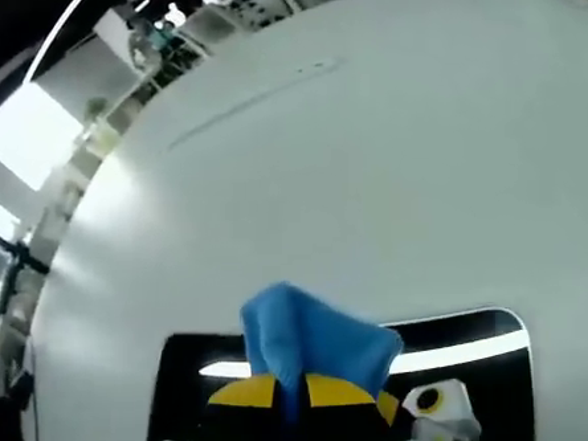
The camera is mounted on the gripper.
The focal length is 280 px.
Operator: Could you estimate how far the blue cloth at [305, 337] is from the camera in cm?
Robot: 12 cm
Operator: Could you estimate how far the surface at [470, 134] is from the camera in cm?
Robot: 17 cm
Operator: Could you estimate how far the surface at [54, 295] is from the camera in cm?
Robot: 38 cm
Operator: Could you estimate how far the surface at [366, 163] is from the camera in cm?
Robot: 20 cm
Operator: Could you estimate how far the surface at [258, 329] is from the camera in cm?
Robot: 12 cm
